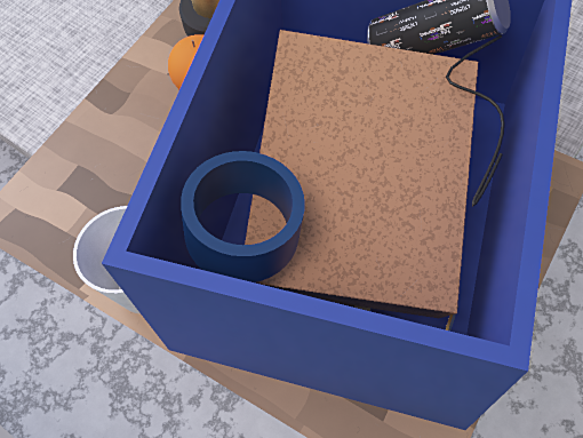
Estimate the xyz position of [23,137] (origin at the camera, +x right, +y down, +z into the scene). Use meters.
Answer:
(-0.327, -0.099, 0.796)

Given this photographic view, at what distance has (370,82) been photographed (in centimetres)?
59.1

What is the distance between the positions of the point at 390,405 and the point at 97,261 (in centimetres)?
31.8

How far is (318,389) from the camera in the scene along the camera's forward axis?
63.1 cm

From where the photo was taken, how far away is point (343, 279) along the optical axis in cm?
55.0

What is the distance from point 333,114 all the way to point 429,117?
0.087 metres

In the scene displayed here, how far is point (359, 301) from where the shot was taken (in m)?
0.564

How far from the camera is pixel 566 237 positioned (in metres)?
1.514

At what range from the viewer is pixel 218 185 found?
0.538m

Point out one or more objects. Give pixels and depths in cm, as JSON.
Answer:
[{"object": "can", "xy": [445, 20], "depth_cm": 61.4}, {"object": "box", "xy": [370, 172], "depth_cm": 57.2}]

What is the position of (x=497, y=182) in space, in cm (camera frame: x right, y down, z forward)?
(21.5, -3.8, 67.6)

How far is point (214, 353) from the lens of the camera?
24.44 inches

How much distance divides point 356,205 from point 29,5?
23.88 inches

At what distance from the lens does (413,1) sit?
680 millimetres

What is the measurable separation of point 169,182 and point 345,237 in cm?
15.5
